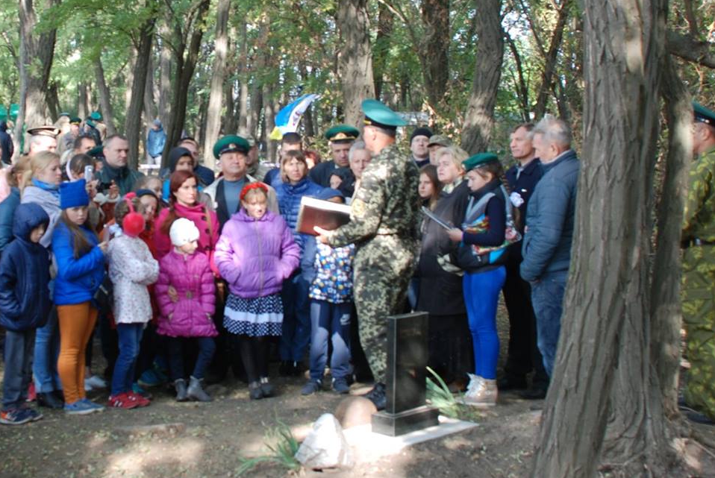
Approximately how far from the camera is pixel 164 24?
23.8m

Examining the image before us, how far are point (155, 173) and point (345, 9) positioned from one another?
25.1 ft

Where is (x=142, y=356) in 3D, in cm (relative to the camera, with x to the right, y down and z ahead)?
(-174, 95, 785)

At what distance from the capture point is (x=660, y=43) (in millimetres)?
4622

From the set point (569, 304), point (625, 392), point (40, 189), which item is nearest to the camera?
point (569, 304)

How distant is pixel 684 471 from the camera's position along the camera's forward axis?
5.82 m

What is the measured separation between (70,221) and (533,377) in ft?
12.1

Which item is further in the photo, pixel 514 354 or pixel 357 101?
pixel 357 101

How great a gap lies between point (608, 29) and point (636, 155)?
558 mm

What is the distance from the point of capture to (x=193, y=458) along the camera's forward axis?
5909 millimetres

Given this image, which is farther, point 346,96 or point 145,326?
point 346,96

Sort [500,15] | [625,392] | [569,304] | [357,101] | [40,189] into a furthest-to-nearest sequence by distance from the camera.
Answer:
[500,15]
[357,101]
[40,189]
[625,392]
[569,304]

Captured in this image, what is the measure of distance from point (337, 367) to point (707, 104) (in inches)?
314

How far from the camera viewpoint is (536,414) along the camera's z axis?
663cm

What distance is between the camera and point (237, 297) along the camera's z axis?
290 inches

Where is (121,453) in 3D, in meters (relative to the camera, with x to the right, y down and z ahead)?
(-1.46, 1.32, 6.04)

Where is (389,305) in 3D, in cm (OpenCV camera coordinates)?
(21, 46, 701)

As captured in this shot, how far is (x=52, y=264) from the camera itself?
6.87 m

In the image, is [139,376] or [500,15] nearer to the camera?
[139,376]

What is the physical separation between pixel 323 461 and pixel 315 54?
55.9 ft

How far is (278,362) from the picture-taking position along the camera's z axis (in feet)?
27.7

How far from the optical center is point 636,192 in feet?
14.6

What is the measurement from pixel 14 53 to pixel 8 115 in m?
4.29
